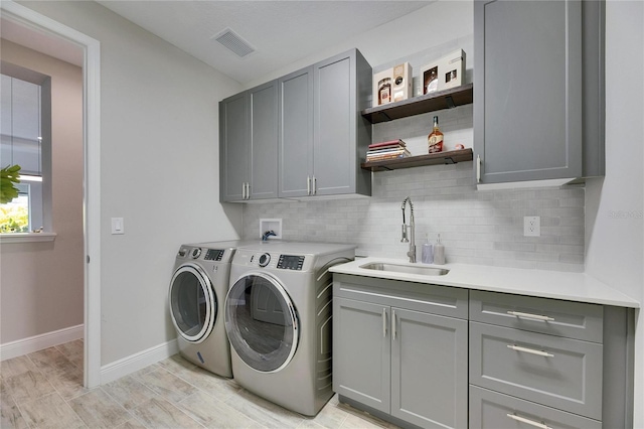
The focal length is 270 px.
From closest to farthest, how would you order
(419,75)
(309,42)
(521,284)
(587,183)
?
(521,284) < (587,183) < (419,75) < (309,42)

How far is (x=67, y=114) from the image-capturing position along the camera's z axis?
8.72 ft

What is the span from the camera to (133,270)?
212 cm

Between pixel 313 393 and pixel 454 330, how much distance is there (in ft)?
2.92

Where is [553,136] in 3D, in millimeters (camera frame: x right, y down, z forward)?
(1148, -386, 1348)

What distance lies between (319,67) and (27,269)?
3.07m

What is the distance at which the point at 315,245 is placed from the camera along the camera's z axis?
2.22 metres

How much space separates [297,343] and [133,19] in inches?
105

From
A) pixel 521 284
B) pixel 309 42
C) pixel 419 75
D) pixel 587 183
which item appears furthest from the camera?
pixel 309 42

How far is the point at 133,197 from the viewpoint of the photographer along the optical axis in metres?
2.14

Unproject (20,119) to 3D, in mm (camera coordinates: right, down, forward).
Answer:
(-4426, -1397, 4000)

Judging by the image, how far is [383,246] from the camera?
219cm

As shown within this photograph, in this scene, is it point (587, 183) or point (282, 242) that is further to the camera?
point (282, 242)

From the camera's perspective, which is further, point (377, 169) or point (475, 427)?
point (377, 169)

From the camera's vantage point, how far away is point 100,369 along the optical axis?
1912mm

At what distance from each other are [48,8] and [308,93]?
5.65 feet

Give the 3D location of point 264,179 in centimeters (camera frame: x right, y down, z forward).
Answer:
(-53, -32, 248)

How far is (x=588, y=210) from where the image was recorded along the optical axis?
1.50 meters

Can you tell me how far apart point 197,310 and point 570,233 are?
2554 mm

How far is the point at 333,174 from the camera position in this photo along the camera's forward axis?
2064mm

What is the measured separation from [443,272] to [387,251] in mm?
512

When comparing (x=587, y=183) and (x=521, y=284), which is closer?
(x=521, y=284)

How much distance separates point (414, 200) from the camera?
6.82ft
